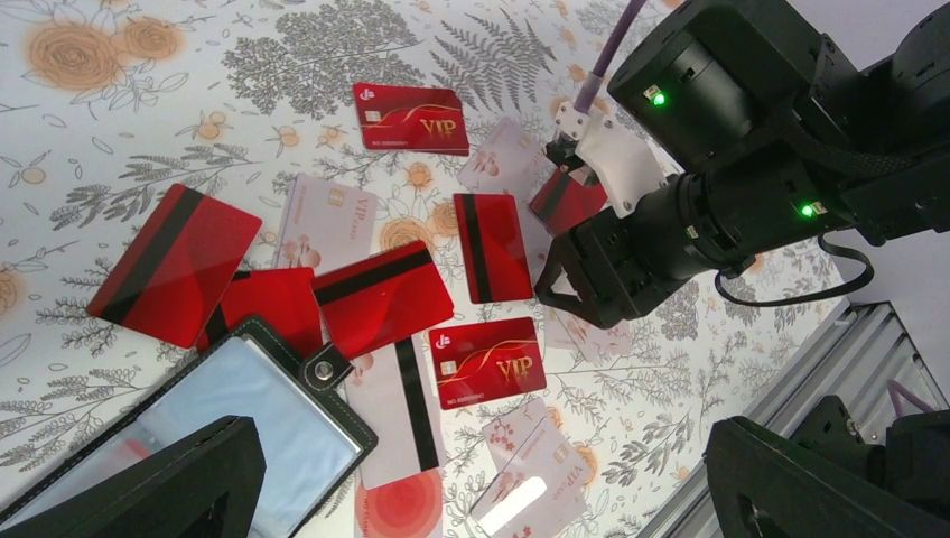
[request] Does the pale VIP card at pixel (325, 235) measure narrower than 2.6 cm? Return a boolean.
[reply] False
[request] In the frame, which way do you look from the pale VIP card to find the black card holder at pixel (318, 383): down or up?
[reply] Down.
